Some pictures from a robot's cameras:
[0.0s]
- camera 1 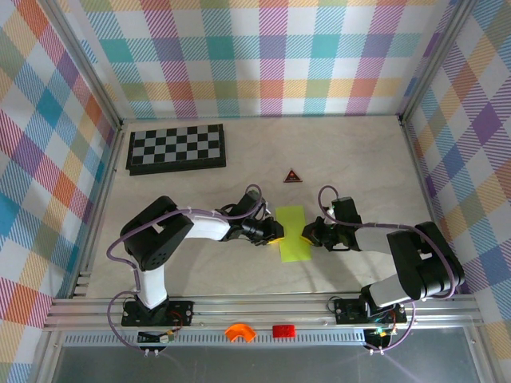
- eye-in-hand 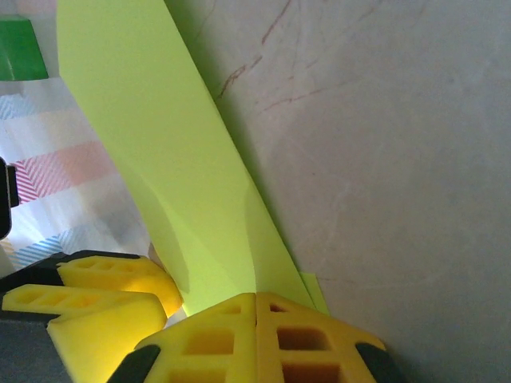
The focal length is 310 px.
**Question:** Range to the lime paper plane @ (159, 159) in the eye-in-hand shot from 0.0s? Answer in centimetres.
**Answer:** 10.6

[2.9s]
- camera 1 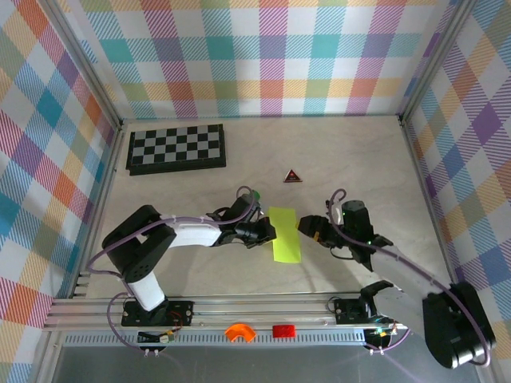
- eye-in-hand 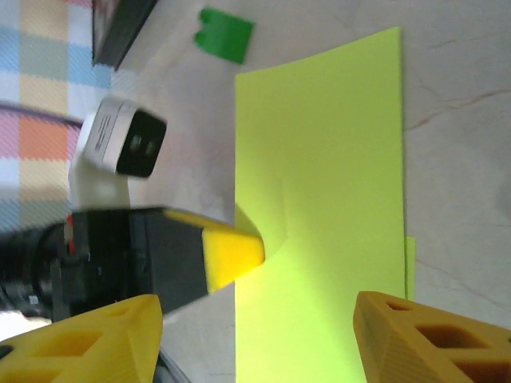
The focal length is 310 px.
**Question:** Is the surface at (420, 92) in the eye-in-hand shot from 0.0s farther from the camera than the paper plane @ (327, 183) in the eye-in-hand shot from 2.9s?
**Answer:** No.

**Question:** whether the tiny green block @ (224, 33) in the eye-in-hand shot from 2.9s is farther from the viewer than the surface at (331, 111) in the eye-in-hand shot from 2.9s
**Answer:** Yes.

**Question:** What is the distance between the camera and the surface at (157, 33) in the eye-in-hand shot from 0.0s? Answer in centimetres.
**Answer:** 7.9

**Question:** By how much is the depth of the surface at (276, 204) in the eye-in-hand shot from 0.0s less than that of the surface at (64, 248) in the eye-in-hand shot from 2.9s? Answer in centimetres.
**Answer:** 8.2

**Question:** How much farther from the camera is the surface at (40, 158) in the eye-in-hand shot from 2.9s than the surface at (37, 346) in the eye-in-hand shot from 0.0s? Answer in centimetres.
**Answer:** 55.5

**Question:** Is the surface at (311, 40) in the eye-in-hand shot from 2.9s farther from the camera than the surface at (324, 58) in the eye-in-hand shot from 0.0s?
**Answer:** Yes.

